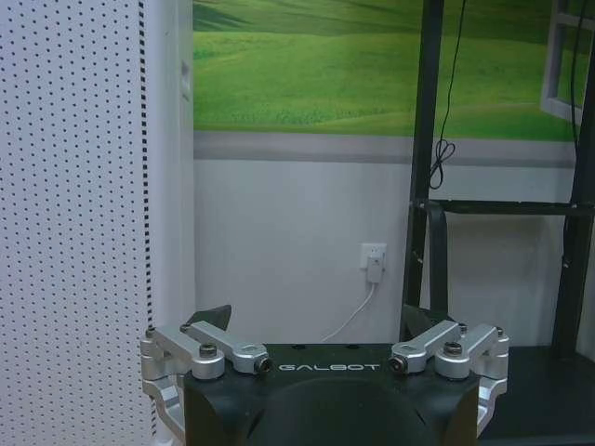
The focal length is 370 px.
Is the surface at x=123, y=143 or is the surface at x=227, y=219 the farther one from the camera?
=> surface at x=227, y=219
Is the surface at x=33, y=55 or is the surface at x=373, y=49 the farther one from the camera?
=> surface at x=373, y=49
Is the surface at x=569, y=299 or is the surface at x=35, y=197 the farther one from the camera?
=> surface at x=569, y=299
How far does the surface at x=112, y=398 lie from the point of view of this shot (mm)?
=> 654
How far are the surface at x=123, y=143 and the surface at x=112, y=398 from each other (mm)?
=> 451
